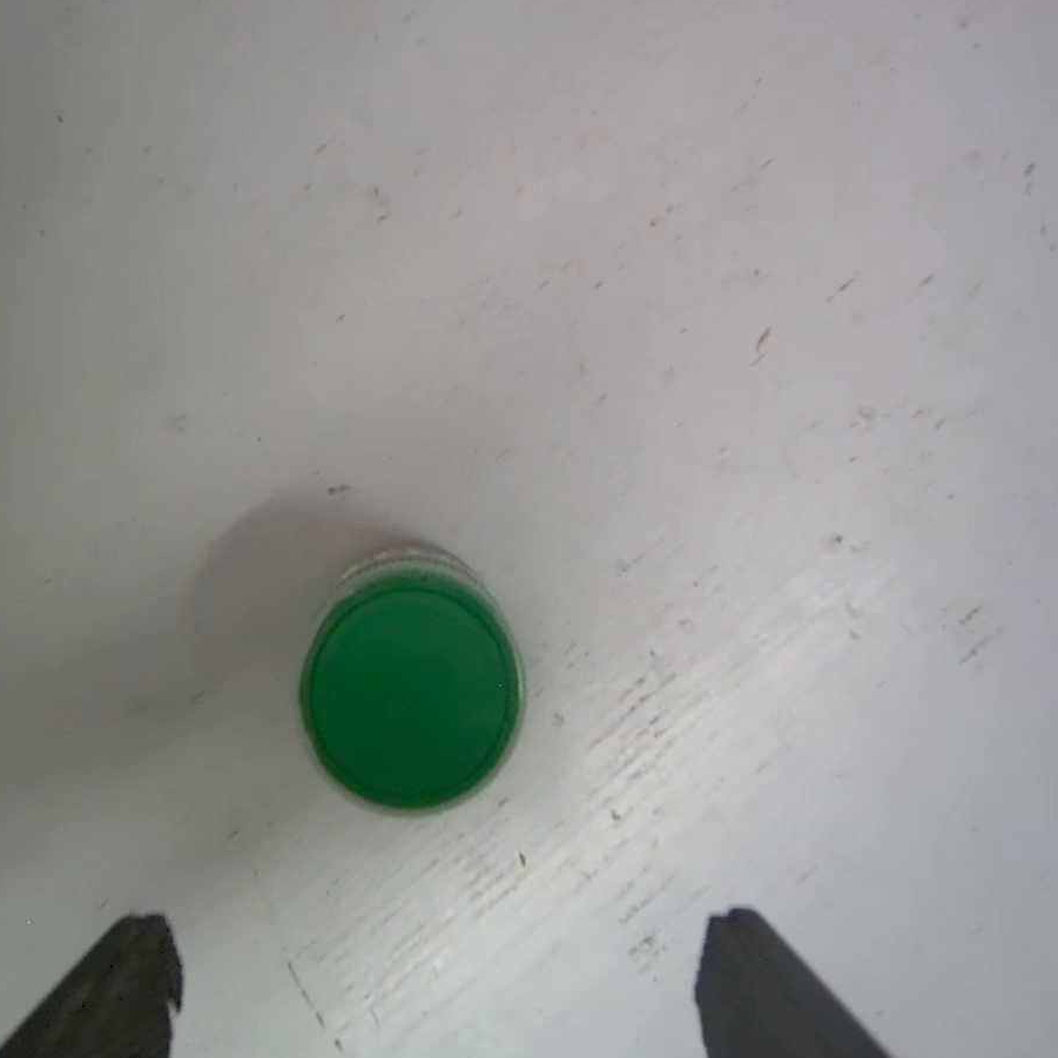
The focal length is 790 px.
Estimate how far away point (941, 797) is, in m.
0.15
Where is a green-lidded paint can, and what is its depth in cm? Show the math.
Position in the image: (415, 666)
Edges: (315, 640), (518, 722)
Apparent size = √((518 − 315)² + (722 − 640)²) = 219 px
Physical size ≈ 3.1 cm
Distance from the camera = focal length × physical size / apparent size = 790 × 3.1 / 219 = 11.2 cm
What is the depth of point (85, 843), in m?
0.14
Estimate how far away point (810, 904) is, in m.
0.15
